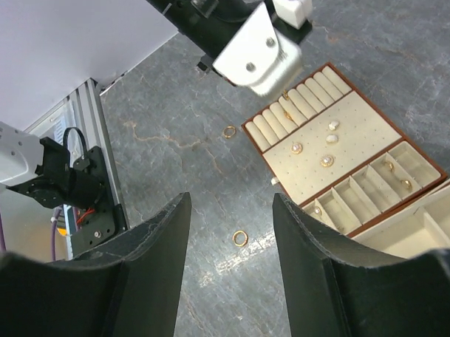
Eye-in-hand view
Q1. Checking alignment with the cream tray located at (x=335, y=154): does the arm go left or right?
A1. Right

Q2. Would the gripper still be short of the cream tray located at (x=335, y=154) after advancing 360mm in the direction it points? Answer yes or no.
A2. No

